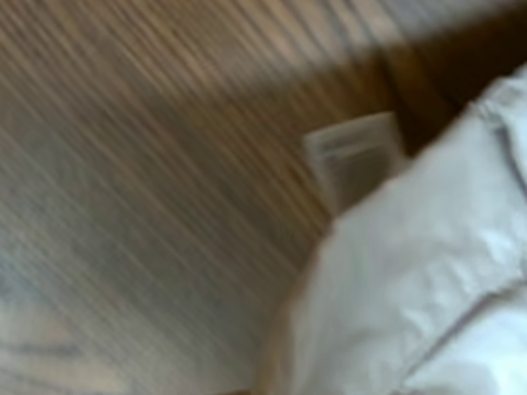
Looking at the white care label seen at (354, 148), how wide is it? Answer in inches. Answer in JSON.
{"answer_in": 1.2}

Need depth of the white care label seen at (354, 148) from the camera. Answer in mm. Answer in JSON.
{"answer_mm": 208}

